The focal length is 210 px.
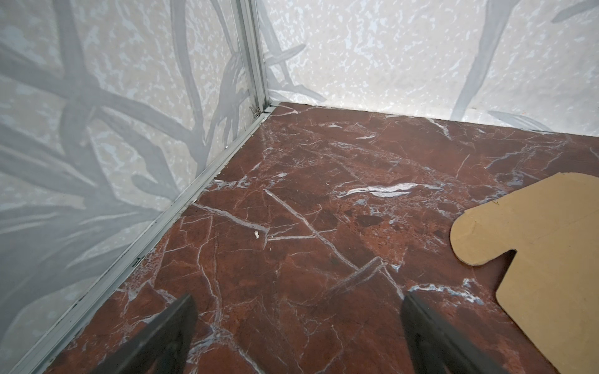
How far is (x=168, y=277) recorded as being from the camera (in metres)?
0.197

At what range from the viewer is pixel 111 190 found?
24.8 centimetres

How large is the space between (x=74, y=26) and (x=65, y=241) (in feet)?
0.641

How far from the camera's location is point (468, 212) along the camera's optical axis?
0.729 feet

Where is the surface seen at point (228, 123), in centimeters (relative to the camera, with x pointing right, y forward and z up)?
(-13.9, 41.4, 11.5)

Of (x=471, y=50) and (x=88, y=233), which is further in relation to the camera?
(x=471, y=50)

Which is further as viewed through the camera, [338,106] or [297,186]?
[338,106]

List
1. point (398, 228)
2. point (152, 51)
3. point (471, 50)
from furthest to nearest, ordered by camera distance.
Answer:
point (471, 50) → point (152, 51) → point (398, 228)

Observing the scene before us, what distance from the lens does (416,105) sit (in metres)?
0.392

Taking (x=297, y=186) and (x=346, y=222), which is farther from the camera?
(x=297, y=186)

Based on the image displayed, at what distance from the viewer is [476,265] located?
18.9 centimetres

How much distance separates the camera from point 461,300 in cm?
17.0

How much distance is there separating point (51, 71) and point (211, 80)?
197 millimetres

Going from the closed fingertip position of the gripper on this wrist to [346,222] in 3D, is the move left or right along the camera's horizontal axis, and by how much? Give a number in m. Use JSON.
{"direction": "right", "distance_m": 0.053}

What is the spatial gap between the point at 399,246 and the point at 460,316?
0.064 meters

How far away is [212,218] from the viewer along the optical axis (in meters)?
0.241

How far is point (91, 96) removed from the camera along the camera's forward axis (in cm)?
21.5

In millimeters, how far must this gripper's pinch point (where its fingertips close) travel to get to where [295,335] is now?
86

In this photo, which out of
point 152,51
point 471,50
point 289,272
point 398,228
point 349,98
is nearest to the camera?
point 289,272

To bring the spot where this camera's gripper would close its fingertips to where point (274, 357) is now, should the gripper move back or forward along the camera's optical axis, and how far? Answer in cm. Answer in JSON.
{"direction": "forward", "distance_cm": 5.8}

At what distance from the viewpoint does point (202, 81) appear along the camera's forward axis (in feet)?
1.113

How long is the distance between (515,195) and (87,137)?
46.8cm

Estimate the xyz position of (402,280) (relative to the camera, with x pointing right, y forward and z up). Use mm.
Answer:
(91, 183, -77)

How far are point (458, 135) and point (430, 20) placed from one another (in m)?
0.168

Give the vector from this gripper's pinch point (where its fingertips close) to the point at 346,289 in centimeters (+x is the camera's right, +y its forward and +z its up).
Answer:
(4.2, 8.6, -3.2)

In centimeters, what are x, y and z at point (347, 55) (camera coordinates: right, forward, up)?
(8.8, 38.2, 22.1)

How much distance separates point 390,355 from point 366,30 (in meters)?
0.409
